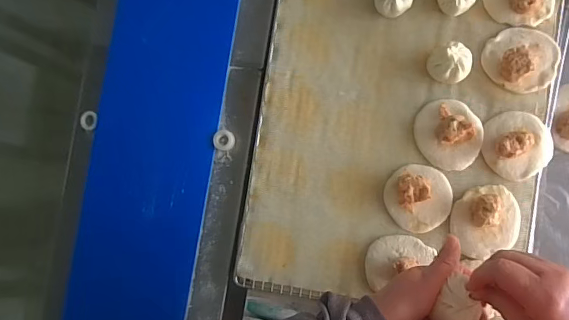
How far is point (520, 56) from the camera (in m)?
0.527
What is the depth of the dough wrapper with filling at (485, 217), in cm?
54.1
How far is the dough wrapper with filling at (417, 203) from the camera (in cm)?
55.5
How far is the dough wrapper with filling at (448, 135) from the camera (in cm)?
55.4
